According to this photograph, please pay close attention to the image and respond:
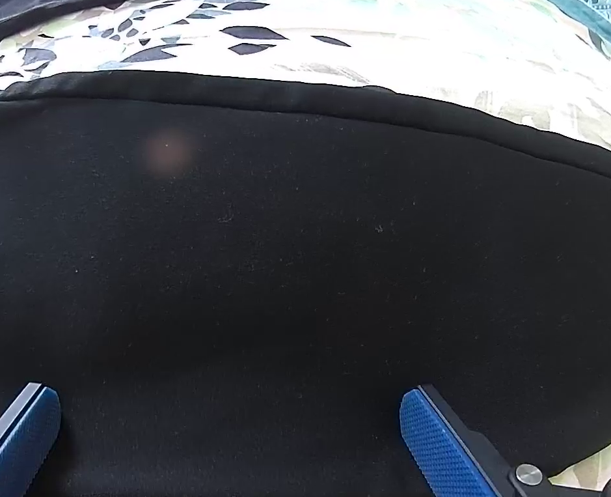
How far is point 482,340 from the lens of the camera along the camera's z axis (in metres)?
0.114

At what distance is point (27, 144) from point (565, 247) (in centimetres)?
22.4

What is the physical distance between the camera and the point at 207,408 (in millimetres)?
92

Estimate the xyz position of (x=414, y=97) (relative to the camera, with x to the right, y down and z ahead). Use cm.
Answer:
(5.4, -7.1, 17.6)

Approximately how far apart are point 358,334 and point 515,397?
5.5 cm

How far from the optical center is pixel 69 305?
0.101 meters

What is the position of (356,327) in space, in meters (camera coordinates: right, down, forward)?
(0.015, 0.022, 0.111)

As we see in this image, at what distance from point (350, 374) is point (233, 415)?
0.107ft

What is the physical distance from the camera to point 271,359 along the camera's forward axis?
0.336ft

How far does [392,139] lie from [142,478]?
14.6 centimetres

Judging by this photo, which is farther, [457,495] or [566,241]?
[566,241]

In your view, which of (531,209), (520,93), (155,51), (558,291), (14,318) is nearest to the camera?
(14,318)

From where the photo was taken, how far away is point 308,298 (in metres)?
0.114

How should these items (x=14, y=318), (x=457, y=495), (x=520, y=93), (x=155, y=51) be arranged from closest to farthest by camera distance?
1. (x=457, y=495)
2. (x=14, y=318)
3. (x=155, y=51)
4. (x=520, y=93)

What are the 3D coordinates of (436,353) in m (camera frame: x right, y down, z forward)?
(0.039, 0.029, 0.110)

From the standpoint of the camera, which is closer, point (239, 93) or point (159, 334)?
point (159, 334)

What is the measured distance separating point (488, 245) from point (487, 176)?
35 millimetres

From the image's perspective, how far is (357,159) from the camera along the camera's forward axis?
5.79 inches

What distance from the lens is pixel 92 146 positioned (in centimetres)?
13.4

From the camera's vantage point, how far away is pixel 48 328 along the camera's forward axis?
96mm

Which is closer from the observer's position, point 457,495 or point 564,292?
point 457,495

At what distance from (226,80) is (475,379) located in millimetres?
149

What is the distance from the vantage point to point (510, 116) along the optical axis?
0.193 metres
